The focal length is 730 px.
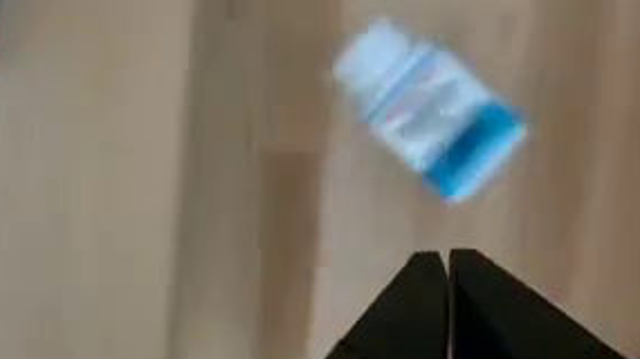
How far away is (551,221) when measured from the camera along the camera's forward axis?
13.70 inches

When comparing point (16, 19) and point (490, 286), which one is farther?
point (16, 19)

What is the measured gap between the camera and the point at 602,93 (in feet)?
1.11

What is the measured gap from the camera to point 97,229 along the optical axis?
21.8 centimetres

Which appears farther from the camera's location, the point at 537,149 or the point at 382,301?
the point at 537,149

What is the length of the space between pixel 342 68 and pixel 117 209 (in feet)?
0.44

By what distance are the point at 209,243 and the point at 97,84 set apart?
16.6cm

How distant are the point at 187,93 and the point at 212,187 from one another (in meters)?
0.15

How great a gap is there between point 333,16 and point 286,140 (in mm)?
64

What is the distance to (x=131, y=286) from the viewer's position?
219 mm

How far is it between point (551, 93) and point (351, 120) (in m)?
0.10

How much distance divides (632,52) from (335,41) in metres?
0.14

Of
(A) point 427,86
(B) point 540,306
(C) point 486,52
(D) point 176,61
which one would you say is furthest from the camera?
(C) point 486,52

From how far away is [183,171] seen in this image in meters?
0.22

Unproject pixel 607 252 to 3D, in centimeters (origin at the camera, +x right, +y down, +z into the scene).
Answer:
(14.1, 3.6, 34.6)

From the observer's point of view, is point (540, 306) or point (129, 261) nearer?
point (540, 306)

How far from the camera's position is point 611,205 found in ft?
1.13

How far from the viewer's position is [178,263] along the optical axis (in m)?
0.22

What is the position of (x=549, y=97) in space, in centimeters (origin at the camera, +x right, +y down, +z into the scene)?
(11.0, -3.9, 34.2)

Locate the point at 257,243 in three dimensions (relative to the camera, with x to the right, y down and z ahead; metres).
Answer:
(-0.030, 0.031, 0.366)

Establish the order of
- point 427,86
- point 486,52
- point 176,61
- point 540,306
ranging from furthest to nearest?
point 486,52
point 427,86
point 176,61
point 540,306

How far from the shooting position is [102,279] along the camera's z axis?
22.0 centimetres

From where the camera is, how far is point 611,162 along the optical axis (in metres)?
0.34
